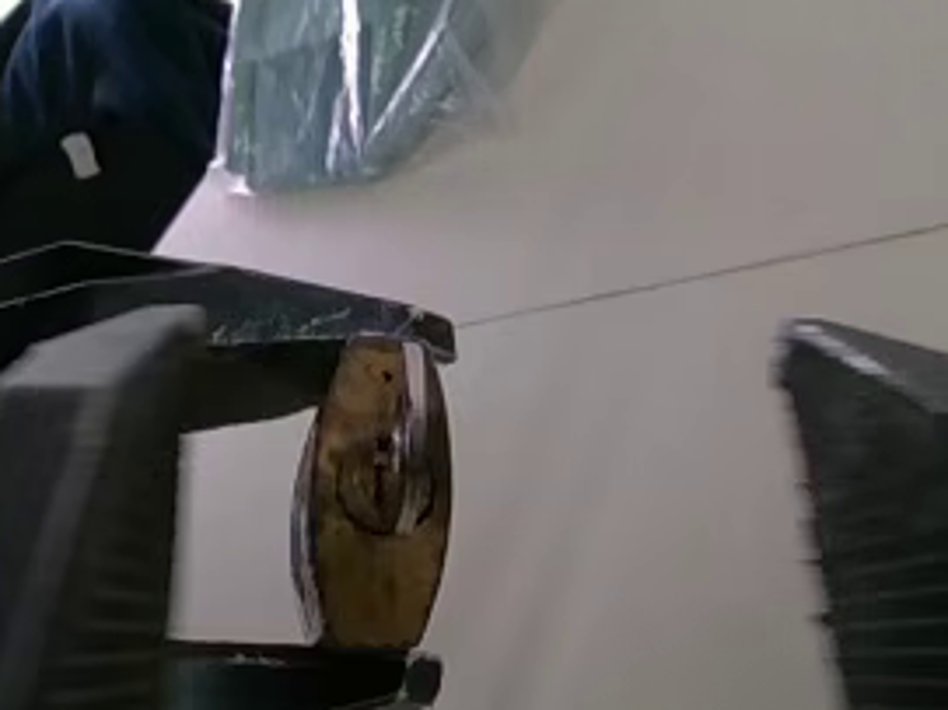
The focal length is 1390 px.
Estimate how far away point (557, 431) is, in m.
0.35
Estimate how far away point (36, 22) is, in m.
0.95
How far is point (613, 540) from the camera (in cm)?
30.7
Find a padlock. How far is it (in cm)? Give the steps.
Location: (376, 491)
Endpoints: (370, 341), (370, 652)
Apparent size = 652 - 341 = 311 px
Real size: about 2.9 cm
Distance = focal length * real size / apparent size = 1390 * 2.9 / 311 = 13.0 cm
